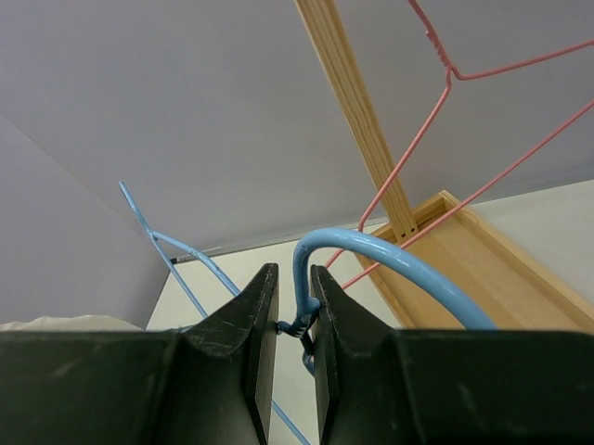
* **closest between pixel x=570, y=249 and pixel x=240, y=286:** Pixel x=570, y=249
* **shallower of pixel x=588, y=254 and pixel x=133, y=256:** Pixel x=588, y=254
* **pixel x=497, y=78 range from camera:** 0.611 m
